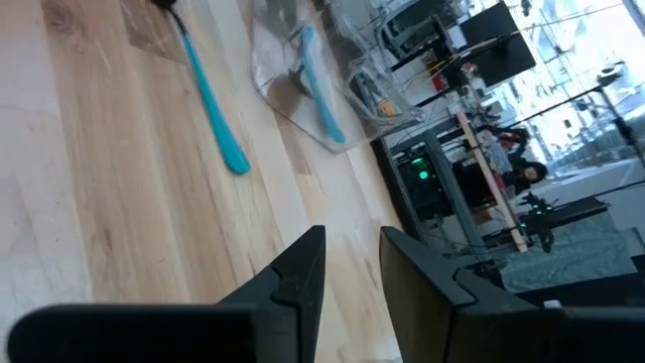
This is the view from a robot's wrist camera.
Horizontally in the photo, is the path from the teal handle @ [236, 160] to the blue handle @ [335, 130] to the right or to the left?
Right.
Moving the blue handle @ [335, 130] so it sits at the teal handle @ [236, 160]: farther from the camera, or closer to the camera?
Closer.
